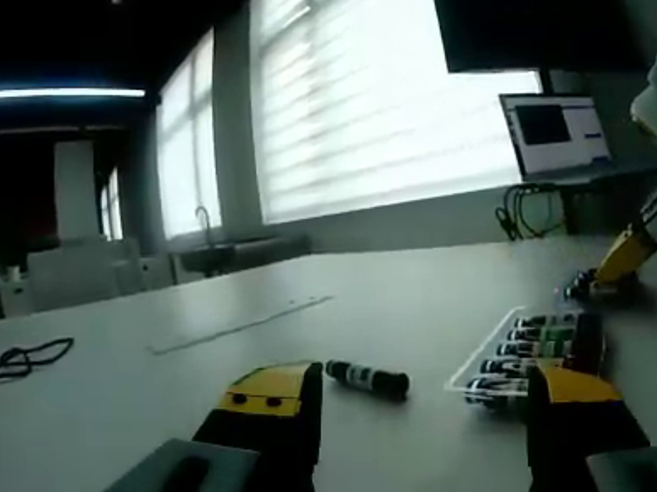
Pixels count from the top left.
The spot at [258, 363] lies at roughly 0.313 m from the camera.
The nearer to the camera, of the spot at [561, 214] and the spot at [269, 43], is the spot at [561, 214].
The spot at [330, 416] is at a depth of 0.201 m.
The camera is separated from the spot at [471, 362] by 0.229 m.
